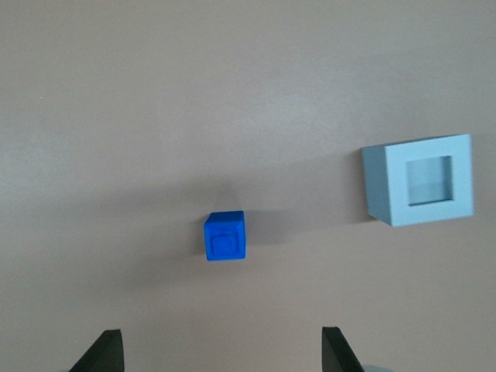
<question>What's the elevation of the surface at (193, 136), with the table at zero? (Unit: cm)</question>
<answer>Its height is 0.0 centimeters.</answer>
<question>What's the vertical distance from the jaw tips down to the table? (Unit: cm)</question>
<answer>I'd estimate 30.3 centimeters.</answer>
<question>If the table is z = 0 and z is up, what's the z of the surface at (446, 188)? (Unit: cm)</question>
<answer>Its height is 7.2 centimeters.</answer>
